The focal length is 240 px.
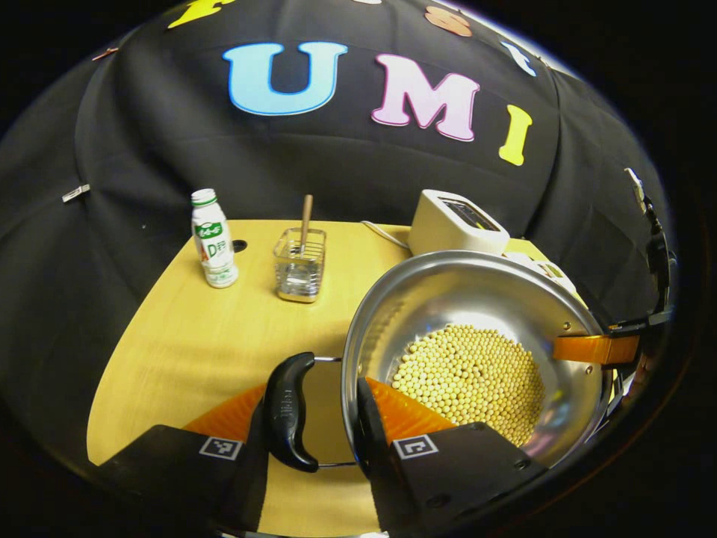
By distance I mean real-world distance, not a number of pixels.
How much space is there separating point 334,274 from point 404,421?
409mm

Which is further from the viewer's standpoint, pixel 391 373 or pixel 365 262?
pixel 365 262

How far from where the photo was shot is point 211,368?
0.262 meters

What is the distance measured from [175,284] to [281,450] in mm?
440

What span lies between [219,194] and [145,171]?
264 millimetres

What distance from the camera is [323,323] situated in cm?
37.9

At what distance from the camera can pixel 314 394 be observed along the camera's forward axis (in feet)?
0.862

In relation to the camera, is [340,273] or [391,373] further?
[340,273]

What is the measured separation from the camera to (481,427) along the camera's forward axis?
68 mm

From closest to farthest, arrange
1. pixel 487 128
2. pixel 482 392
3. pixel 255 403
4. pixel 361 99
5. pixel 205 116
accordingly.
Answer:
pixel 255 403, pixel 482 392, pixel 205 116, pixel 361 99, pixel 487 128

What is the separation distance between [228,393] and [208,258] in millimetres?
244

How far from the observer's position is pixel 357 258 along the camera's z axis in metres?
0.539

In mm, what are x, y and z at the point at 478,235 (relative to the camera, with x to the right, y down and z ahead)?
(206, -64, 372)

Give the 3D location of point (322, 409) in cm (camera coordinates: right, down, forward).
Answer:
(-3.8, 19.5, 24.7)

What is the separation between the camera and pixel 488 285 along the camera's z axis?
0.792 feet

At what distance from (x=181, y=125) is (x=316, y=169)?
428mm

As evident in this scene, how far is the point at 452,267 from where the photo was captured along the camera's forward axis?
8.83 inches

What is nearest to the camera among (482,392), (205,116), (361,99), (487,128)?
(482,392)

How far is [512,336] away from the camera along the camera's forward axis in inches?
9.35

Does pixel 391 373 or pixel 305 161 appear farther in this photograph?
pixel 305 161

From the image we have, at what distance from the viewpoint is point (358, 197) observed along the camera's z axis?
0.737 meters

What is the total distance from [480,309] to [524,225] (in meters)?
1.032

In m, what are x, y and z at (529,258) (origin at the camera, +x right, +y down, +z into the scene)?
(0.490, -0.035, 0.552)
